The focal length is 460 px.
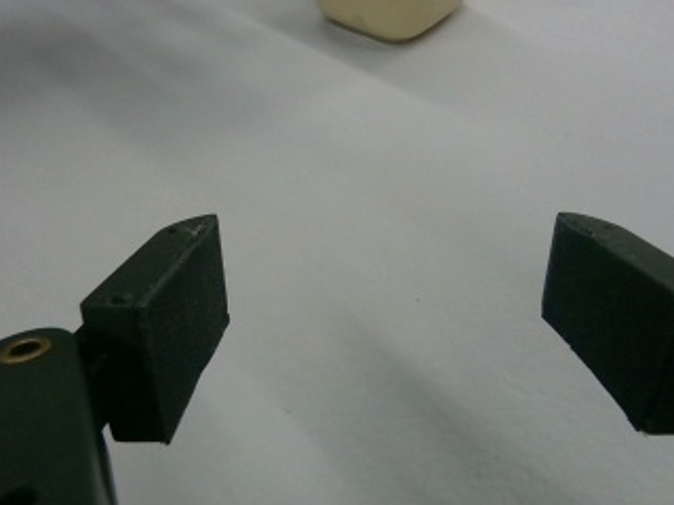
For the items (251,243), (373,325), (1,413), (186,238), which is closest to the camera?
(1,413)

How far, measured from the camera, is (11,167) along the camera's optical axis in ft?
0.776

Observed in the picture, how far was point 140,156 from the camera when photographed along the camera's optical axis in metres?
0.233

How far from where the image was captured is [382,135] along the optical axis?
229mm

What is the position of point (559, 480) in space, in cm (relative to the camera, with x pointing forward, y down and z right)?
(12.9, 6.6, 6.4)

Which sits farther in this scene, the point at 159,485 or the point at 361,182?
the point at 361,182

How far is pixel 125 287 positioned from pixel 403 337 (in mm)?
106

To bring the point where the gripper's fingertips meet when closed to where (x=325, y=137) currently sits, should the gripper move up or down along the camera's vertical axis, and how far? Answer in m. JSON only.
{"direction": "up", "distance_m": 0.064}

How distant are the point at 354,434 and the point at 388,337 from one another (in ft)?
0.116

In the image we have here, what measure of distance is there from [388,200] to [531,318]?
0.077 meters

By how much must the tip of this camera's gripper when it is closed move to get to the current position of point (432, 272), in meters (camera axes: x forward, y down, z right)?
(0.065, 0.001, 0.025)

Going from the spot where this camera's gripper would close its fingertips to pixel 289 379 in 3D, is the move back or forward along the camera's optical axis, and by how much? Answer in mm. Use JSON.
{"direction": "forward", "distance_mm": 43}

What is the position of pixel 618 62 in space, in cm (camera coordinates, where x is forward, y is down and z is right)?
(25.4, -10.9, 16.1)

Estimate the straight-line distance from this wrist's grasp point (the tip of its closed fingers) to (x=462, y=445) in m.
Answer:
0.064

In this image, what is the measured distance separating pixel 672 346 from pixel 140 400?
0.083m

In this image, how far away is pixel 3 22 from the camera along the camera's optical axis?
0.337m

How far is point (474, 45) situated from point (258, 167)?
0.158 metres

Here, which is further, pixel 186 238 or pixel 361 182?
pixel 361 182

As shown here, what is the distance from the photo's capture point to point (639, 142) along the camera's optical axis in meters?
0.213

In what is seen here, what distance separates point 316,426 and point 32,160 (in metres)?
0.203

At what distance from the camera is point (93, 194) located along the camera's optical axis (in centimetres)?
21.9

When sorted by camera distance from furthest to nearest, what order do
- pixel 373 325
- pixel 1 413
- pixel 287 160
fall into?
pixel 287 160
pixel 373 325
pixel 1 413

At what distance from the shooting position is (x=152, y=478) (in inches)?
5.49

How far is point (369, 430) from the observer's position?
0.143 m

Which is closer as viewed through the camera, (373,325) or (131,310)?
(131,310)

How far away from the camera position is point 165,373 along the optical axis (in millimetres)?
78

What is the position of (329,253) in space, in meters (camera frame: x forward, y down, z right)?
(0.187, 0.000, -0.003)
